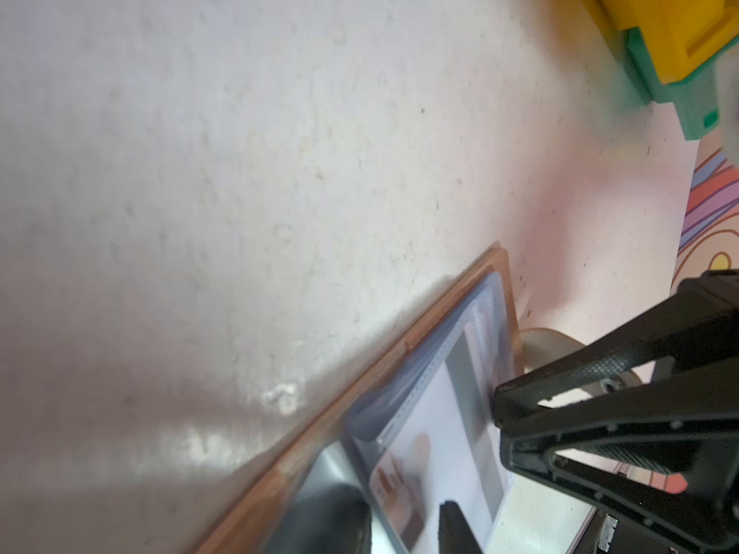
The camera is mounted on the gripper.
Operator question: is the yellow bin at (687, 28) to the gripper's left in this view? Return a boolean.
False
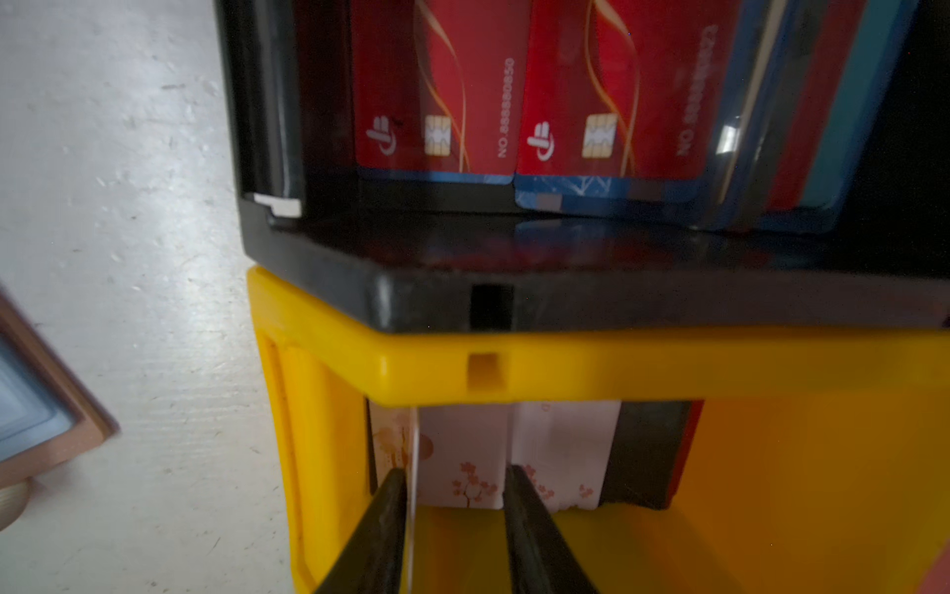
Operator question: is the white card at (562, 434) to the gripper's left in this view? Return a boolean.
False
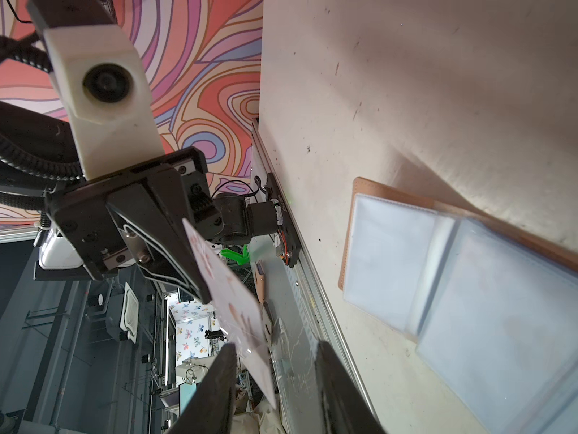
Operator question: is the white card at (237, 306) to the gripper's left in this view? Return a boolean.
True
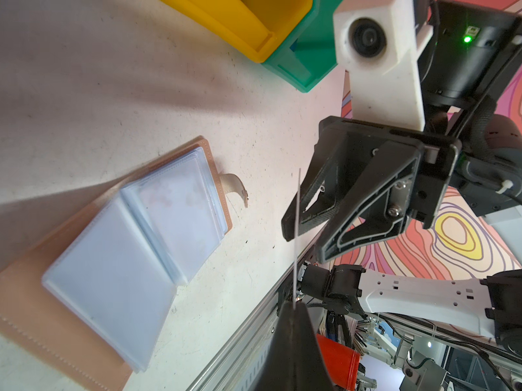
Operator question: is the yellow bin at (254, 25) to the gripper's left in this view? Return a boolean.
True
